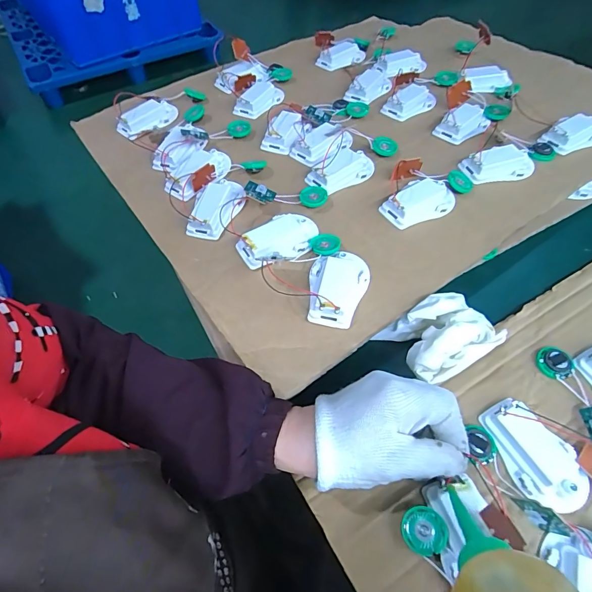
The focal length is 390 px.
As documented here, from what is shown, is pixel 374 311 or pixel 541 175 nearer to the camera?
pixel 374 311

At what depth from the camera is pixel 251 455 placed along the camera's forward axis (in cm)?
25.7

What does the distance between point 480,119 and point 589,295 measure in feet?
0.794

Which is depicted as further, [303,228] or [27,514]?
[303,228]

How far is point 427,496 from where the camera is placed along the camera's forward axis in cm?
27.5

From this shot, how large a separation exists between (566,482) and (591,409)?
66mm

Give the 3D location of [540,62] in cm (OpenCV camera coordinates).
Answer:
(33.5, -31.9, 52.8)

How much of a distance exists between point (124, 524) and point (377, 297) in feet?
0.816

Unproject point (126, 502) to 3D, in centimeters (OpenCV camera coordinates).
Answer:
(-8.2, 10.0, 18.8)

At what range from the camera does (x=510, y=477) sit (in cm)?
28.3

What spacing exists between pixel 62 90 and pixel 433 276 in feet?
7.446

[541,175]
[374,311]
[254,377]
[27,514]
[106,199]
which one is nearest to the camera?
[27,514]

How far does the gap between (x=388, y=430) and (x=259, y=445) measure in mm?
85

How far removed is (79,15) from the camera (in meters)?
1.711

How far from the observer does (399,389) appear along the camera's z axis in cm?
25.1

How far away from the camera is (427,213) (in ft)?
1.289

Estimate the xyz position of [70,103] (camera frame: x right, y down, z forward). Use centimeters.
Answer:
(-112.3, -96.0, 192.5)

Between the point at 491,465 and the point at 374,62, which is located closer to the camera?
the point at 491,465

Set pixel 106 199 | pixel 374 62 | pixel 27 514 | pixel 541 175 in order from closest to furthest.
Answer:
pixel 27 514
pixel 541 175
pixel 374 62
pixel 106 199

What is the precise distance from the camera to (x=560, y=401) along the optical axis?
317mm

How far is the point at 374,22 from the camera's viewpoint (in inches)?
26.02

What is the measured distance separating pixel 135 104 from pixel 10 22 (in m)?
2.359

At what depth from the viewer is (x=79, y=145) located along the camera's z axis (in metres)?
1.908
